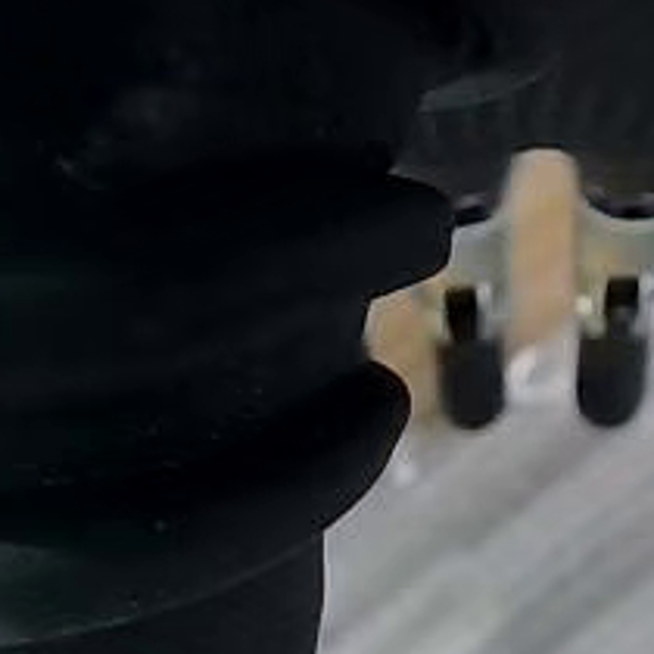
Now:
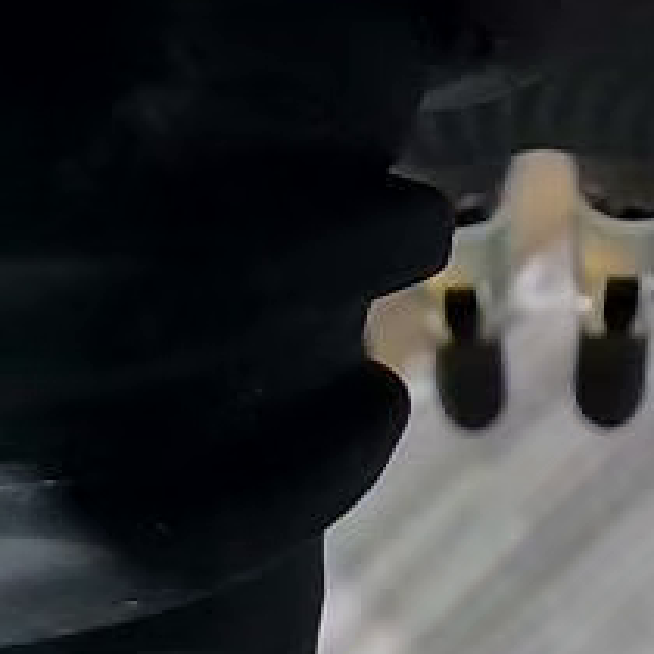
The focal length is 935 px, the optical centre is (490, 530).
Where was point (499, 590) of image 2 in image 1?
out of view
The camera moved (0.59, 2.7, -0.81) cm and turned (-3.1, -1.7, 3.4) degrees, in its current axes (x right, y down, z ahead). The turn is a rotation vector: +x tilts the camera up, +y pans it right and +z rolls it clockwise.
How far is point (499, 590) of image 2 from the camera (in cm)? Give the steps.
In image 1: out of view, so can't triangulate
Depth by eye ≈ 62.3 cm
